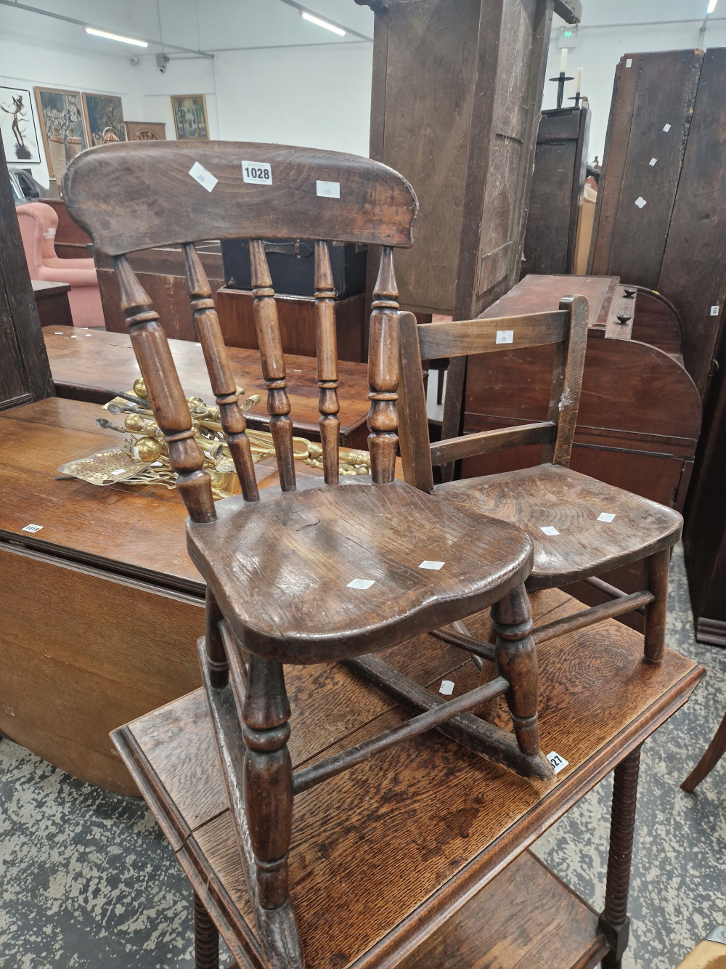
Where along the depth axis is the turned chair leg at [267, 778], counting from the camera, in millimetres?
633 millimetres
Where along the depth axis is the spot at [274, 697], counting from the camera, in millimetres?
642 millimetres
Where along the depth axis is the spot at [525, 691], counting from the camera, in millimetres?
768 millimetres
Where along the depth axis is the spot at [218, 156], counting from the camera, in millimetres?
855 millimetres
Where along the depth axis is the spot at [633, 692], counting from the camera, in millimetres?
916 millimetres
